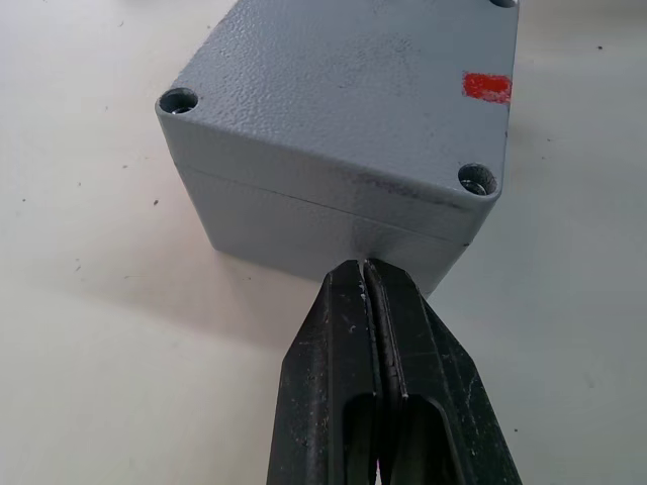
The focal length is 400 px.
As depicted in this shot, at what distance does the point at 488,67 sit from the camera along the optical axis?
0.090m

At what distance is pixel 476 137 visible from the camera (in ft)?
0.256

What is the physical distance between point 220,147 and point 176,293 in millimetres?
62

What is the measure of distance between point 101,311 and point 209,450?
2.09 inches

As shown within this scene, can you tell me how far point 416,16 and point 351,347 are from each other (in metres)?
0.082

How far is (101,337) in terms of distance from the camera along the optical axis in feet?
0.380

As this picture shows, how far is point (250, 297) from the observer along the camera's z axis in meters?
0.123

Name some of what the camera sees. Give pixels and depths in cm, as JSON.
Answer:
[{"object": "lid", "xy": [354, 91], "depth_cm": 8.2}]

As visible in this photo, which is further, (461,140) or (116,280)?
(116,280)

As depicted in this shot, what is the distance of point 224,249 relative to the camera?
11.9cm

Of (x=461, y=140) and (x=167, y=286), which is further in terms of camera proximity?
(x=167, y=286)

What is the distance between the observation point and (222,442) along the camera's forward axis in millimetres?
103

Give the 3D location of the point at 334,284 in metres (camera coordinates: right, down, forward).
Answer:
(0.002, 0.009, 0.084)

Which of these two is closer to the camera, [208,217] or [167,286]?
[208,217]

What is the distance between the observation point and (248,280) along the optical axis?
12.6 cm

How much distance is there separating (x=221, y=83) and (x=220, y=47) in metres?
0.012

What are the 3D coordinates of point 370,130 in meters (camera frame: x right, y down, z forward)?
(0.009, -0.021, 0.077)

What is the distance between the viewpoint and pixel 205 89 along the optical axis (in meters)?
0.079
